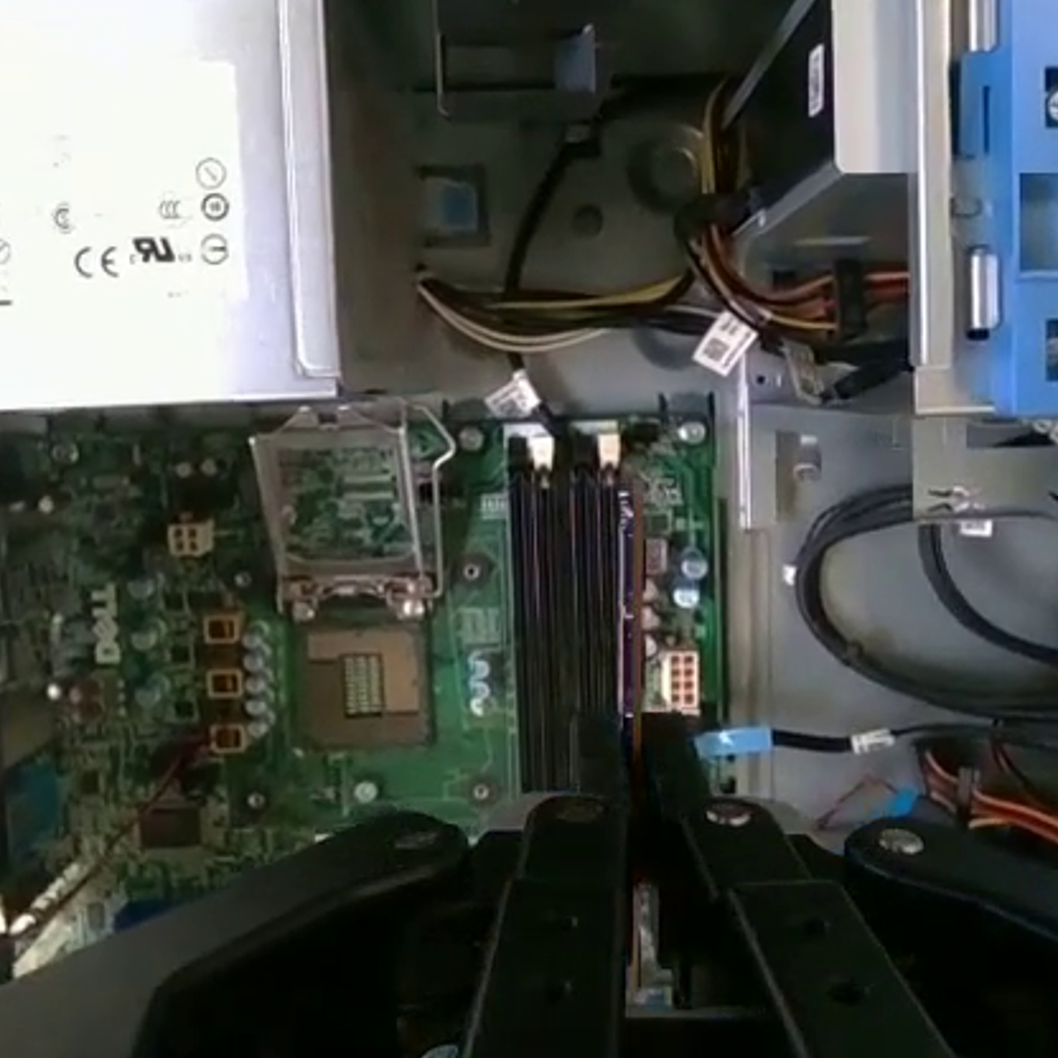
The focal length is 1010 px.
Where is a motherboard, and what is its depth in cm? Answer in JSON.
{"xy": [301, 624], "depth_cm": 32.8}
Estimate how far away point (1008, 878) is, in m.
0.101
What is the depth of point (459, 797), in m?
0.335
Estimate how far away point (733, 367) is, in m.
0.334
